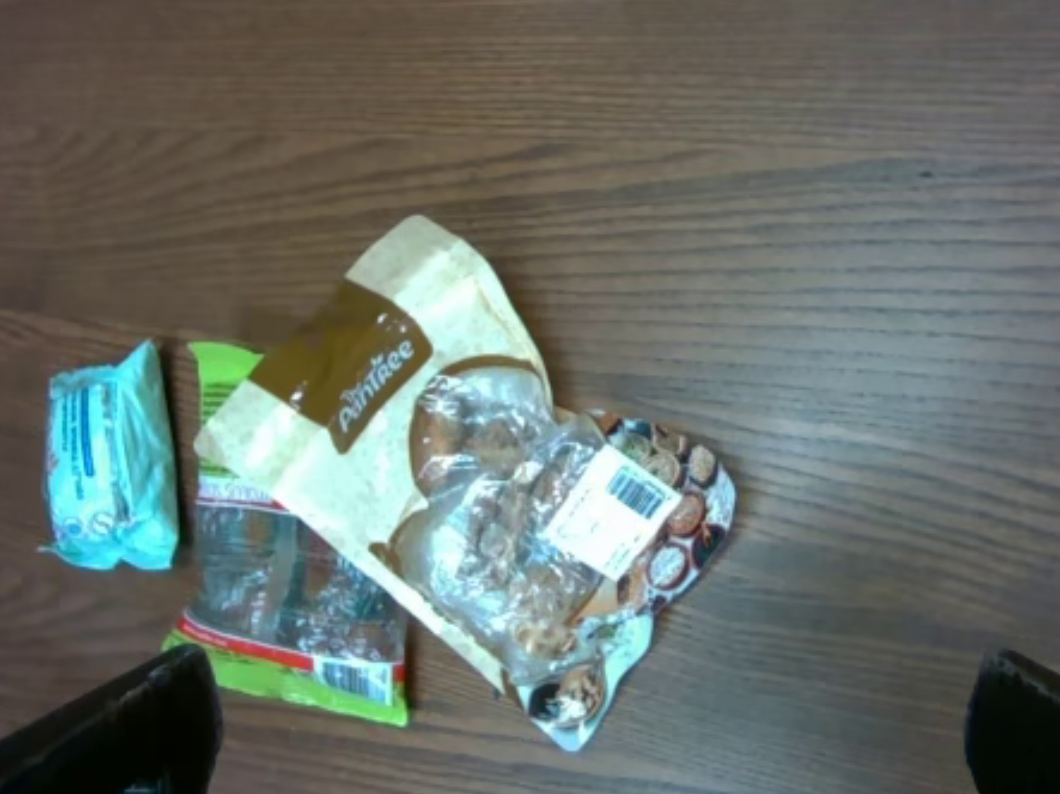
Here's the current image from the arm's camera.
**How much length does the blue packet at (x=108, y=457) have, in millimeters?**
112 millimeters.

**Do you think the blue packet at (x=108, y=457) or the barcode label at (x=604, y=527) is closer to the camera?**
The barcode label.

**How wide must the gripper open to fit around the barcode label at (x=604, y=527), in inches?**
1.5 inches.

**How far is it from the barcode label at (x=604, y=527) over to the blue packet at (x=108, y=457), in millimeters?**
280 millimeters.

